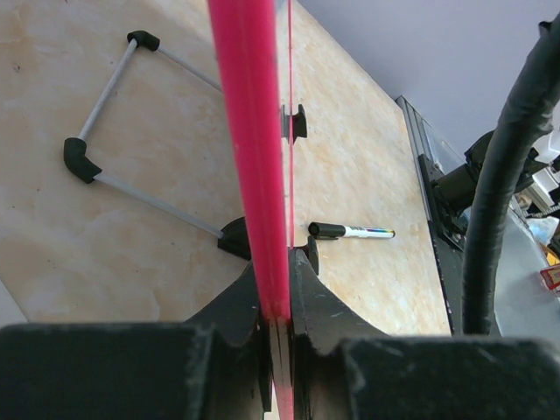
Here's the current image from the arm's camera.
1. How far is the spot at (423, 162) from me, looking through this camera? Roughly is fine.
0.65 meters
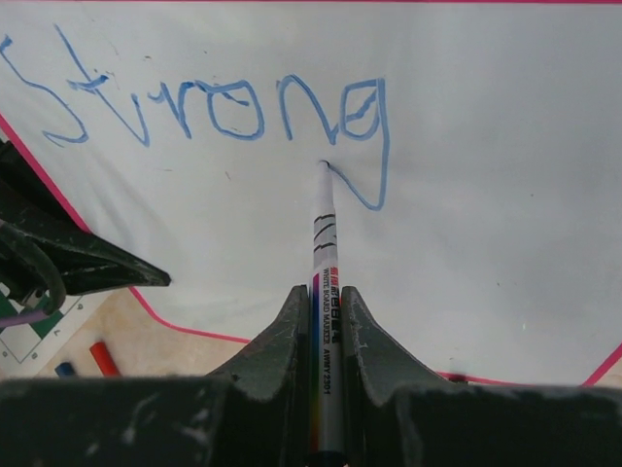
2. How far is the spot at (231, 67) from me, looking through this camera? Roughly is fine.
0.17 meters
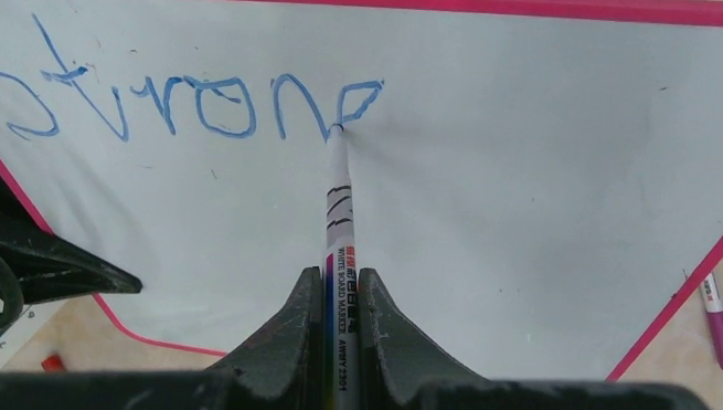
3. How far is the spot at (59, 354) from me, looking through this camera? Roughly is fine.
0.40 meters
